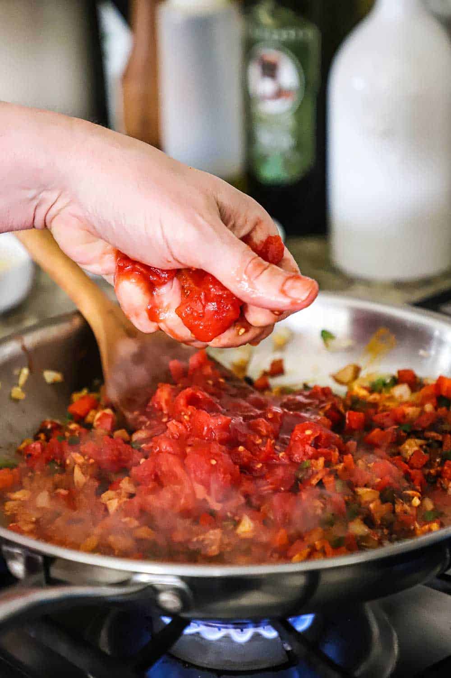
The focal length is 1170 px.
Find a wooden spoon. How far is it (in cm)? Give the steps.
Position in the image: (109, 330)
Edge pixels: (32, 230), (154, 388)
Apparent size = √((154 - 32)² + (388 - 230)²) = 200 px
True size ≈ 12.4 cm
Distance = focal length · true size / apparent size = 1170 · 12.4 / 200 = 72.5 cm
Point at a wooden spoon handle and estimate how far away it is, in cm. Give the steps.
Position in the image: (79, 292)
Edge pixels: (29, 230), (118, 339)
Apparent size = √((118 - 29)² + (339 - 230)²) = 141 px
True size ≈ 8.8 cm
Distance = focal length · true size / apparent size = 1170 · 8.8 / 141 = 73.0 cm
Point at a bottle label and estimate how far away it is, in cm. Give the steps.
Position in the image: (278, 114)
Edge pixels: (272, 40), (285, 183)
Apparent size = √((285 - 272)² + (183 - 40)²) = 144 px
True size ≈ 12.0 cm
Distance = focal length · true size / apparent size = 1170 · 12.0 / 144 = 97.5 cm
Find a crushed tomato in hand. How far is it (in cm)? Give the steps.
Position in the image: (196, 291)
Edge pixels: (114, 284), (281, 260)
Apparent size = √((281 - 114)² + (284 - 260)²) = 169 px
True size ≈ 8.9 cm
Distance = focal length · true size / apparent size = 1170 · 8.9 / 169 = 61.6 cm
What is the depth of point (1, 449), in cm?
68.7
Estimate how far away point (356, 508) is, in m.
0.603
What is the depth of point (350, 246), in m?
0.931
